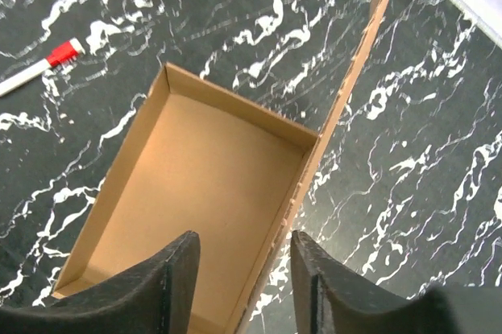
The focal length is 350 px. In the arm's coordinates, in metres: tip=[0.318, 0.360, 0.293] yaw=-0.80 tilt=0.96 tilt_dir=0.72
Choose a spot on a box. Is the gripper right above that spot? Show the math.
Box: pixel (211, 172)
Spot straight below the gripper: (234, 231)
Error right in the picture ≈ -0.026 m
Error up in the picture ≈ 0.070 m
Picture right, in the arm's axes = (cos(yaw), sin(yaw)) = (cos(-0.80), sin(-0.80)) = (0.697, -0.717)
Picture up, in the arm's axes = (-sin(yaw), cos(yaw)) = (0.717, 0.697)
Move = error right × picture right + error up × picture up = -0.026 × (0.697, -0.717) + 0.070 × (0.717, 0.697) = (0.032, 0.067) m
New position = tip + move = (0.318, 0.360) + (0.032, 0.067) = (0.350, 0.427) m
Distance to move = √(0.032² + 0.067²) = 0.074 m
Lined up (within 0.02 m)? 0.074 ≥ 0.02, so no
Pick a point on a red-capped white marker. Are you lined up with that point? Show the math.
Red-capped white marker: pixel (68, 50)
Spot straight below the gripper: (234, 231)
Error right in the picture ≈ -0.187 m
Error up in the picture ≈ 0.207 m
Picture right, in the arm's axes = (cos(yaw), sin(yaw)) = (cos(-0.80), sin(-0.80)) = (0.697, -0.717)
Picture up, in the arm's axes = (-sin(yaw), cos(yaw)) = (0.717, 0.697)
Move = error right × picture right + error up × picture up = -0.187 × (0.697, -0.717) + 0.207 × (0.717, 0.697) = (0.018, 0.278) m
New position = tip + move = (0.318, 0.360) + (0.018, 0.278) = (0.336, 0.638) m
Distance to move = √(0.018² + 0.278²) = 0.279 m
Lined up (within 0.02 m)? 0.279 ≥ 0.02, so no
